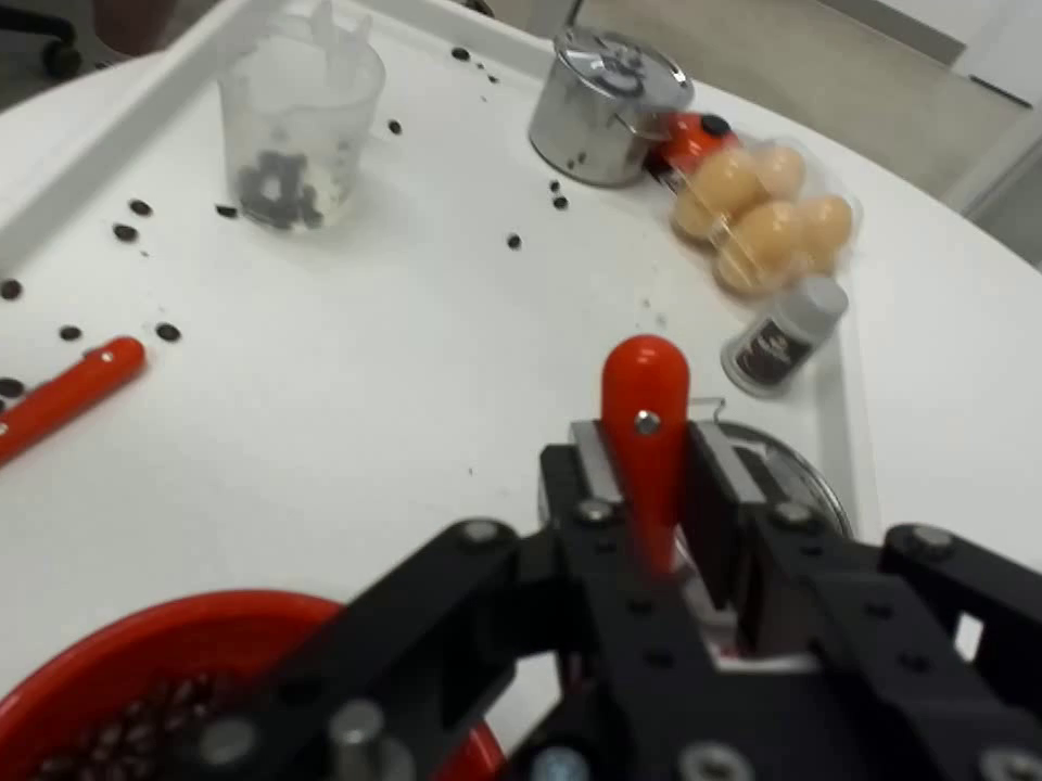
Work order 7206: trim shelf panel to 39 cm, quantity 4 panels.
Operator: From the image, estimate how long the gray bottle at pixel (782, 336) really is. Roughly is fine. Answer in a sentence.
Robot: In real life, the gray bottle at pixel (782, 336) is about 77mm long.
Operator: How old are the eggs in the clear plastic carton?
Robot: I can't tell how old the eggs are from a photo.
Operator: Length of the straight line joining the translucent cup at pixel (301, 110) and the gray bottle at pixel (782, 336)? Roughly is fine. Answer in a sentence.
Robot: The real-world distance between the translucent cup at pixel (301, 110) and the gray bottle at pixel (782, 336) is approximately 273mm.
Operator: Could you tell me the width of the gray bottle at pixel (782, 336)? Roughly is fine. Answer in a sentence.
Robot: The real-world width of the gray bottle at pixel (782, 336) is close to 36mm.
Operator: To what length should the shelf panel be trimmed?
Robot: 39 cm
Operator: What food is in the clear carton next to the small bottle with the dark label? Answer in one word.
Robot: Eggs
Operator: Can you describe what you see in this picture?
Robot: My black gripper is holding a red handle above a white tray with scattered dark beans, a translucent cup, a metal container, a carton of eggs, a small bottle and a red bowl of beans.
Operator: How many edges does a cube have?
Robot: A cube has 12 edges.
